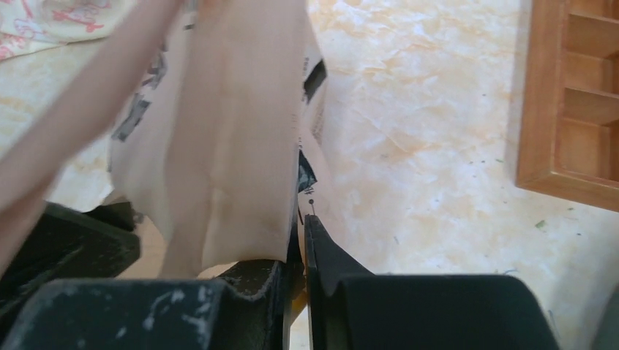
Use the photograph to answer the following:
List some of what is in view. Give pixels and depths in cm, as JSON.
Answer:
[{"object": "bag", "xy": [226, 147], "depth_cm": 10.6}]

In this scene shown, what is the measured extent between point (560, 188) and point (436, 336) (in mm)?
334

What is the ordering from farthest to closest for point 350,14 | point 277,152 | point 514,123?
1. point 350,14
2. point 514,123
3. point 277,152

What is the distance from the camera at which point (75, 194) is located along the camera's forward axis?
1.001 ft

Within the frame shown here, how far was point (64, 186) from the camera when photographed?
308mm

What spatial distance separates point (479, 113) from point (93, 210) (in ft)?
1.129

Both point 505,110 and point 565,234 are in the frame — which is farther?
point 505,110

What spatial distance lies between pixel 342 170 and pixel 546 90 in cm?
20.8

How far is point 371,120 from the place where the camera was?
1.074 feet

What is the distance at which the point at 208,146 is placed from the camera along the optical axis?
108 mm

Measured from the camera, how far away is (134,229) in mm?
139

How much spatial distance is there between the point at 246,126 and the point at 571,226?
1.109 feet

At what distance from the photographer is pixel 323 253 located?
9.5 cm

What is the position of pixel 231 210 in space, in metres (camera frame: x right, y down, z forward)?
(-0.026, 0.012, 0.105)

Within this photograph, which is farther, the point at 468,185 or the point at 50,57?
the point at 50,57

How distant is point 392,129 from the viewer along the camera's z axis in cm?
32.5

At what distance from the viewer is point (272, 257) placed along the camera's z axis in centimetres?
9.3

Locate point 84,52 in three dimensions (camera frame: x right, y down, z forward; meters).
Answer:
(-0.251, -0.136, 0.349)
